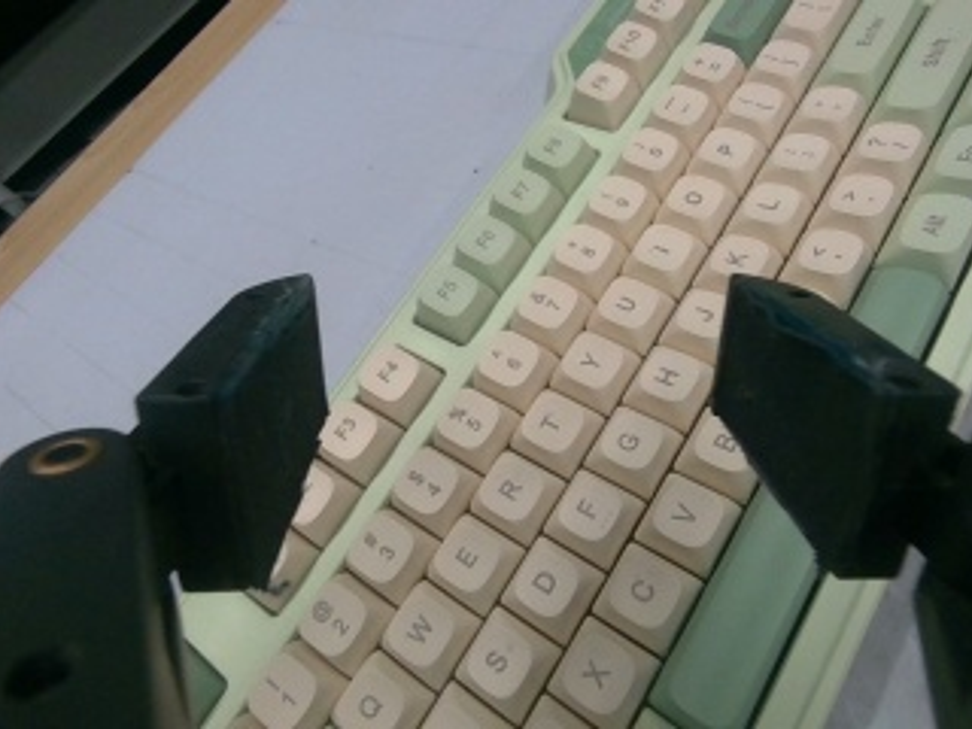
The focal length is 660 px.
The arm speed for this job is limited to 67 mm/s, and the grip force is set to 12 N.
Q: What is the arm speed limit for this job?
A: 67 mm/s
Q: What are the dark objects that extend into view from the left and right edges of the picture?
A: They are the jaws of a gripper.
Q: Any idea how wide the letter keys at (572,457) is?
A: 0.6 inches
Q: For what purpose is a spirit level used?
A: A spirit level is used to check whether a surface is horizontal or vertical.
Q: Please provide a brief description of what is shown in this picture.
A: A green and beige computer keyboard lies diagonally on a pale surface, viewed between two dark gripper jaws.
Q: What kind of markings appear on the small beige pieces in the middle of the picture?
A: Printed letters, numbers and symbols
